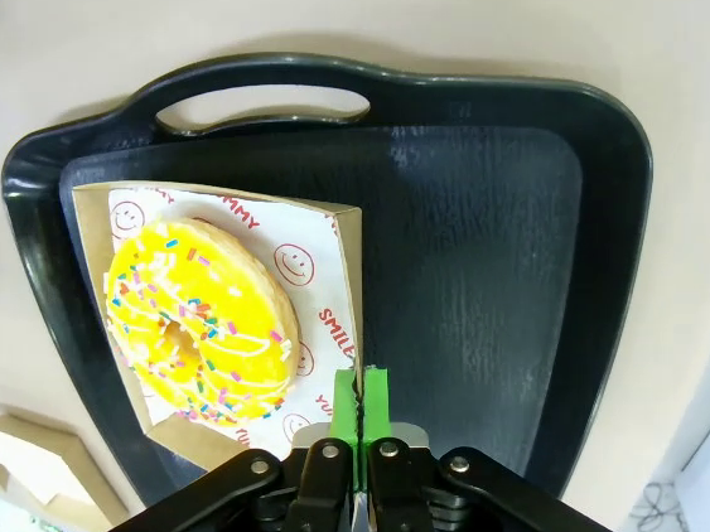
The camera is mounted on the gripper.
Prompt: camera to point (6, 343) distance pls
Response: 28.0 centimetres

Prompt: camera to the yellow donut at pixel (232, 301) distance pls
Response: 14.1 centimetres

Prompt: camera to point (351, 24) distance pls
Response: 15.5 centimetres

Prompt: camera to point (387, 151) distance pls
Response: 17.3 centimetres

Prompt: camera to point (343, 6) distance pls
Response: 15.3 centimetres

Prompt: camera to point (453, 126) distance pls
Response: 16.4 centimetres

